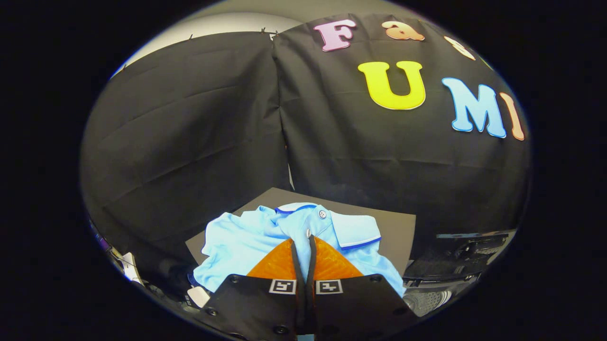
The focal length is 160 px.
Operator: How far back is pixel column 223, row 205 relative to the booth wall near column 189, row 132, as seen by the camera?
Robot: 18 centimetres
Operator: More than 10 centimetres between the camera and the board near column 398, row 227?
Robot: Yes
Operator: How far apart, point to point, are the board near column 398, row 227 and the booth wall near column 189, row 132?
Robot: 84 centimetres
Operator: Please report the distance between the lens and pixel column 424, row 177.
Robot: 61 centimetres
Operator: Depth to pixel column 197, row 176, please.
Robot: 61 centimetres
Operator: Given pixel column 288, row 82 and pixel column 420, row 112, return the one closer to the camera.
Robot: Pixel column 420, row 112
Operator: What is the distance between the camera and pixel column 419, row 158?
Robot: 60 centimetres
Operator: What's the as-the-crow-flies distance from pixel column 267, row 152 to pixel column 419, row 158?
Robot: 78 centimetres
